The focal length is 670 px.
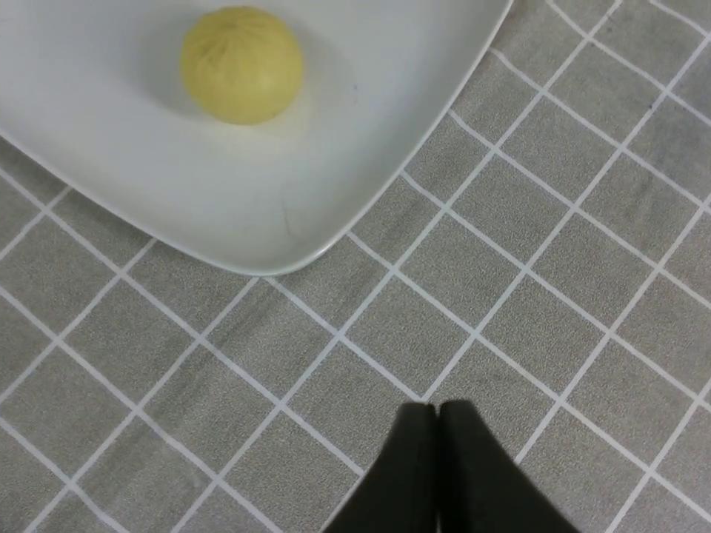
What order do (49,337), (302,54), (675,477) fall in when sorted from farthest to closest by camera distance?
(302,54) → (49,337) → (675,477)

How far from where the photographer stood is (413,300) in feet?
1.032

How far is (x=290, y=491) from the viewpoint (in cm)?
29.3

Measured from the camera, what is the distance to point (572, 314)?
31.0 cm

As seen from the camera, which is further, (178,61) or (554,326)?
(178,61)

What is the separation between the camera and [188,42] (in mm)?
310

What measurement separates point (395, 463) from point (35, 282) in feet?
0.913

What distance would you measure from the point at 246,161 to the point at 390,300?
0.319 ft

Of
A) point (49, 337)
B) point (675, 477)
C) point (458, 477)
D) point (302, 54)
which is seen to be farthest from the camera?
point (302, 54)

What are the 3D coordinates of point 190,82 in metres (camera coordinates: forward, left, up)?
(0.310, 0.073, 0.082)

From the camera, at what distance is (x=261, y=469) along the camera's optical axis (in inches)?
11.66

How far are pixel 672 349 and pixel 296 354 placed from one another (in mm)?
175

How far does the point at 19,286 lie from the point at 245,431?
125 mm

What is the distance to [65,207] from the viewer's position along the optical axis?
33.3 cm

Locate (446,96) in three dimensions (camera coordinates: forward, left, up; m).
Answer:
(0.322, -0.044, 0.082)

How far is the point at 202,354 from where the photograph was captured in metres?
0.310

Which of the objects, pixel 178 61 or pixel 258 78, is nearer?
pixel 258 78

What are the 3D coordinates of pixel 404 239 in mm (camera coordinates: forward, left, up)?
(322, -24, 13)

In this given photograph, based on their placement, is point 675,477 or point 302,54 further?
point 302,54

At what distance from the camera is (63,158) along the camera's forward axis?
32.8cm

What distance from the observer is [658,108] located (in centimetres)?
33.6

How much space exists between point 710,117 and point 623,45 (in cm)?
5.8

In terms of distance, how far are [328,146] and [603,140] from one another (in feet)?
0.454
